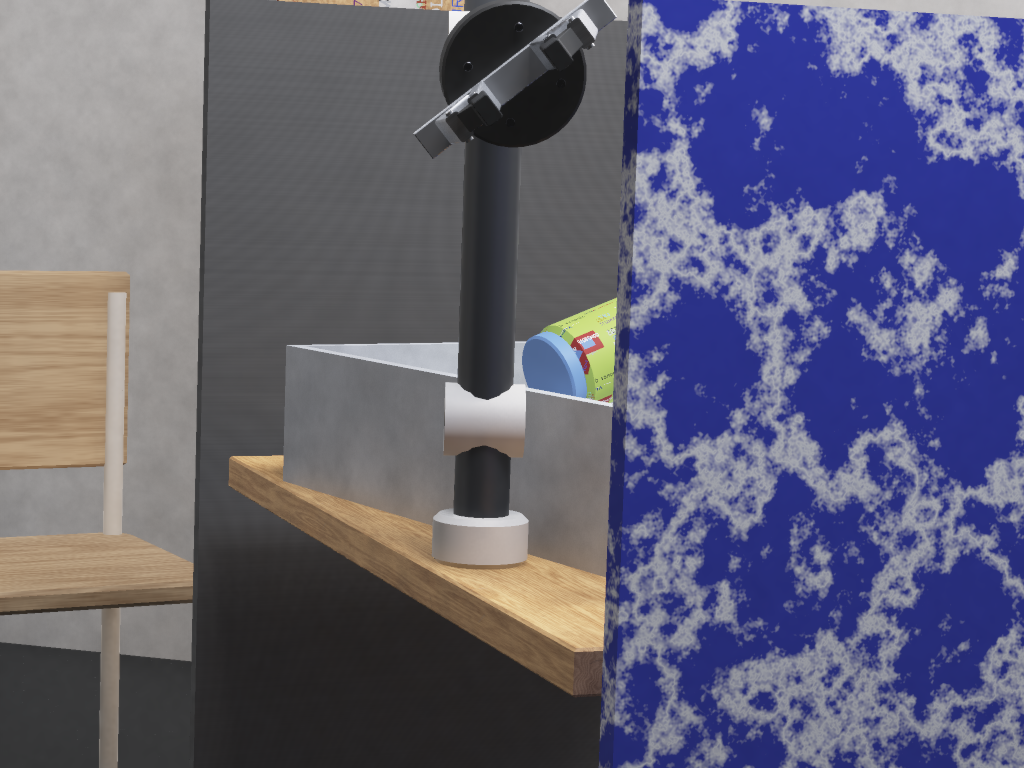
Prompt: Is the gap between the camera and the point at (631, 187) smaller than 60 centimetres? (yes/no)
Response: no

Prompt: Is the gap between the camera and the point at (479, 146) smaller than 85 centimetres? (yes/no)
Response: no

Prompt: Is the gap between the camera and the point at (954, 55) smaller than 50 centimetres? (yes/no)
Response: no

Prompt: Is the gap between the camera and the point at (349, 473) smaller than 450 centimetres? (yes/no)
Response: yes

